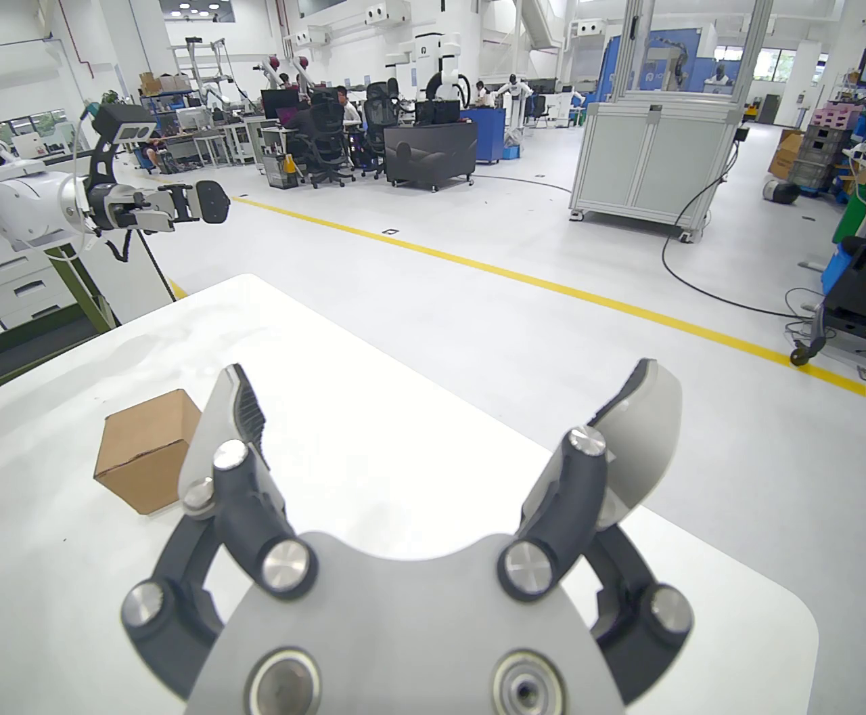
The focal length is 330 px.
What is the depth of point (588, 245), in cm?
237.2
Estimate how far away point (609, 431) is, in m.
0.082
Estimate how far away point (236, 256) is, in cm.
194.2
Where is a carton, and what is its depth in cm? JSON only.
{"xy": [145, 450], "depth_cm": 28.8}
